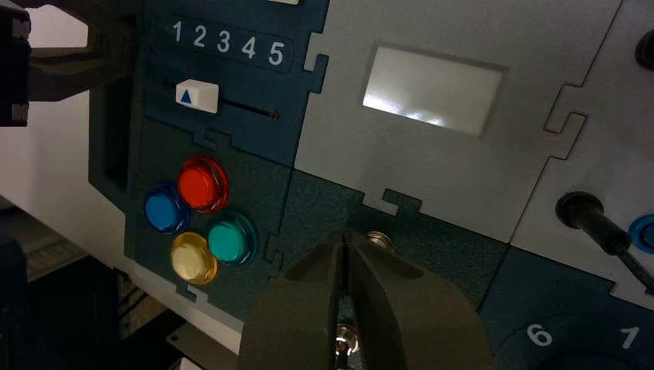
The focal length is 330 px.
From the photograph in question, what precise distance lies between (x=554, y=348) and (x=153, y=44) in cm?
24.0

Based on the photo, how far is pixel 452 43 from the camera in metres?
0.126

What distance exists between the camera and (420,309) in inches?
2.89

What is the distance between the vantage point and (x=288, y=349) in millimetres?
69

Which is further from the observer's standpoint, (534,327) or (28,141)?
(28,141)

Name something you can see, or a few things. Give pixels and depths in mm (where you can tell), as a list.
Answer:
- top switch (378, 241)
- white slider (197, 95): 156 mm
- pale window (432, 90)

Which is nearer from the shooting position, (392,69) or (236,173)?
(392,69)

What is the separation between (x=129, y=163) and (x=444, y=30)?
0.190 metres

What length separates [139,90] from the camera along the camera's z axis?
0.187m

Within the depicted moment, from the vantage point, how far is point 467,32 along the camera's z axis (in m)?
0.123

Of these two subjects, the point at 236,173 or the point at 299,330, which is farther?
the point at 236,173

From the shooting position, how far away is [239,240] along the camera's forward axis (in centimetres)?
17.2

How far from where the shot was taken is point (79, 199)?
356 mm

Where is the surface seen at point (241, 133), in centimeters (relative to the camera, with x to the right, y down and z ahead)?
(-4.2, -2.5, 16.7)

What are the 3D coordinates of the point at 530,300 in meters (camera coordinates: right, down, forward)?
(0.084, 0.048, 0.133)

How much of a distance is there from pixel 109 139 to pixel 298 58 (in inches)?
5.43

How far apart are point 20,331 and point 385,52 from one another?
33.2cm

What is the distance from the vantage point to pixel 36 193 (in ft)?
1.263
